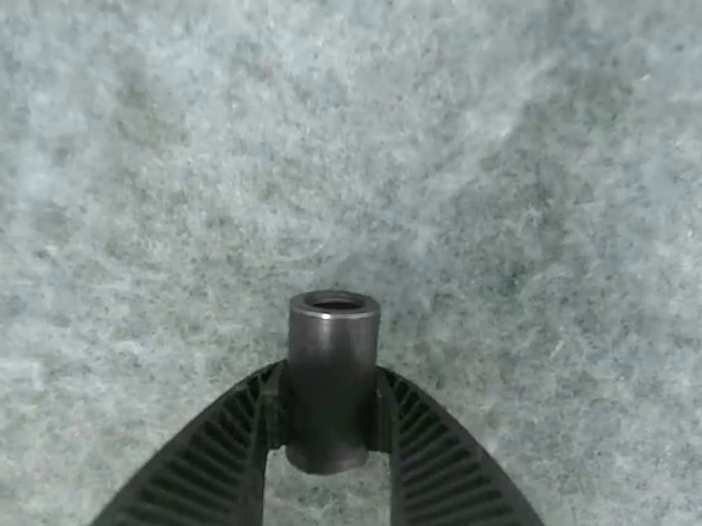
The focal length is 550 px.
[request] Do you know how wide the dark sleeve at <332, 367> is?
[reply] around 1.8 cm
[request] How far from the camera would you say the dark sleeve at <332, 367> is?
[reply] around 11.2 cm
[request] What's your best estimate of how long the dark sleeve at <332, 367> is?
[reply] around 4.1 cm
